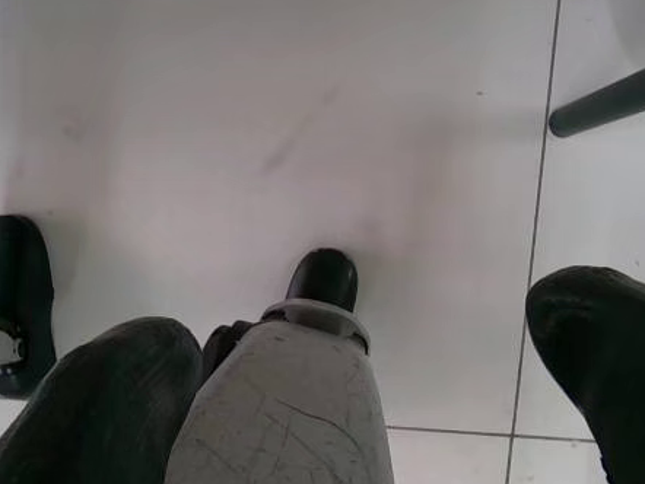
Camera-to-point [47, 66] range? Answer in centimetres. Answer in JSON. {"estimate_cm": 58.0}
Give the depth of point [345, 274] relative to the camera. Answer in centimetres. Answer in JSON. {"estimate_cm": 56.5}
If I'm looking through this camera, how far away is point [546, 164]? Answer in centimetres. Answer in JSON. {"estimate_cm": 57.4}
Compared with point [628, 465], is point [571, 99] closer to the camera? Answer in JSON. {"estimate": false}
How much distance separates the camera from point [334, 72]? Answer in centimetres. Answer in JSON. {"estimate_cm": 57.9}
